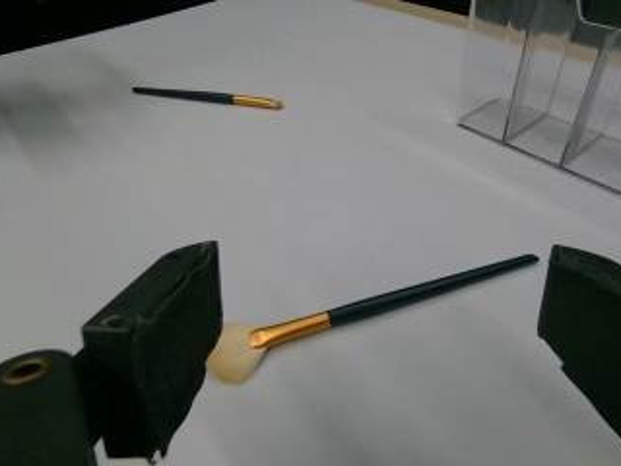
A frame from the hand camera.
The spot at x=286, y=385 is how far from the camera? 6.8 in
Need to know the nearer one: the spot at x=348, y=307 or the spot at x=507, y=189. the spot at x=348, y=307
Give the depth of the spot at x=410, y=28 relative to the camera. 18.4 in
